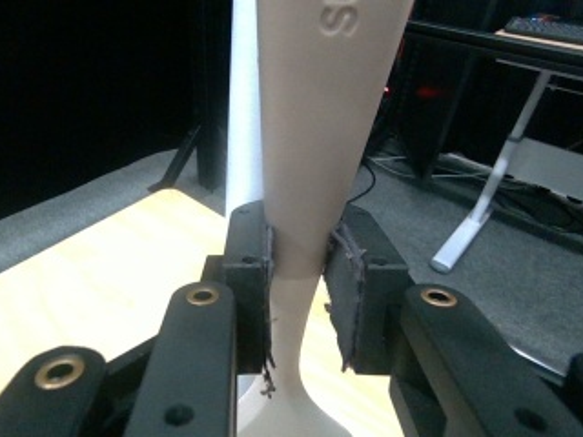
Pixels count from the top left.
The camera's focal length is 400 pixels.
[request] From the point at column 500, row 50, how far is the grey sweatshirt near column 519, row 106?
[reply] Not visible.
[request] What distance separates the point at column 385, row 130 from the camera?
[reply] Roughly 212.9 cm.
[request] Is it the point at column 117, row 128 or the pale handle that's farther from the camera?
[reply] The point at column 117, row 128.
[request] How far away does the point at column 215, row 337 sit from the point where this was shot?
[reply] Roughly 6.0 cm.
